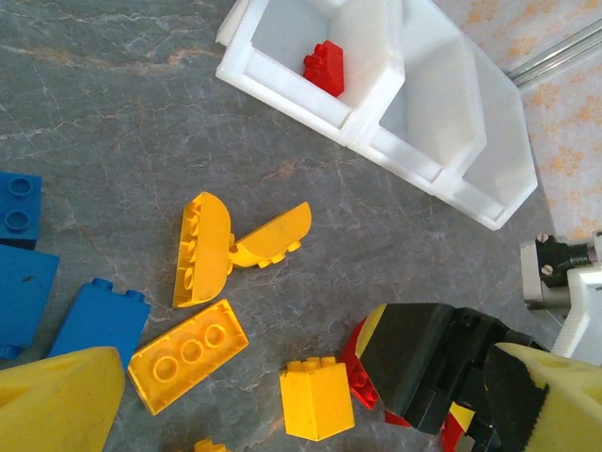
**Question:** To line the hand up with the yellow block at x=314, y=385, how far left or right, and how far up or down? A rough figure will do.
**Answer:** right: 1 centimeter, down: 11 centimeters

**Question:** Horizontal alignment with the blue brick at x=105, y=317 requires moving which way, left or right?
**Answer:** left

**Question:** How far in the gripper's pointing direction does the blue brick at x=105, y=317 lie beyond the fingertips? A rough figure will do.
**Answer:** 6 centimeters

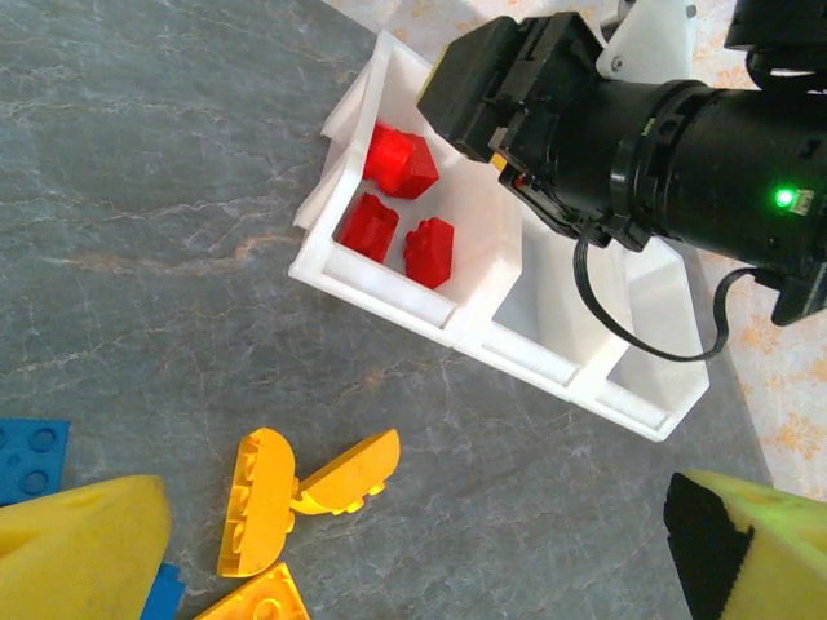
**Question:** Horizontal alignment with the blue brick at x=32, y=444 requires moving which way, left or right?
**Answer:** left

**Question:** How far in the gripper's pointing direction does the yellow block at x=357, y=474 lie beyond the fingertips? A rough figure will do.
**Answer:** 13 centimeters

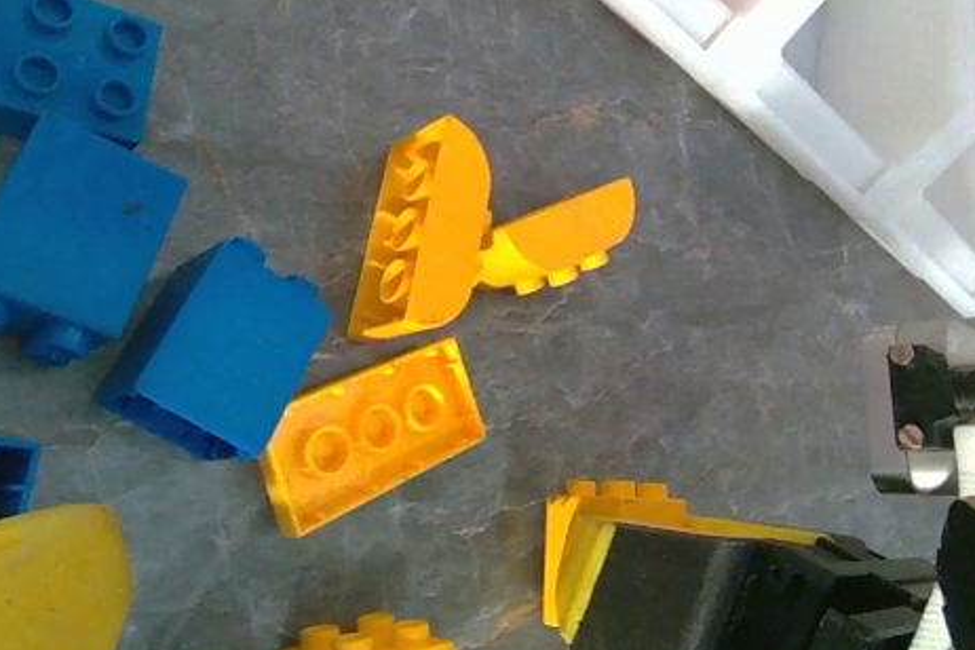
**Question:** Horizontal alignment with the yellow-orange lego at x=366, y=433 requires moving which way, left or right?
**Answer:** left

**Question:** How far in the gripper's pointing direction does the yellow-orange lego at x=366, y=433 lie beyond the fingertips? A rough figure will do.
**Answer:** 11 centimeters

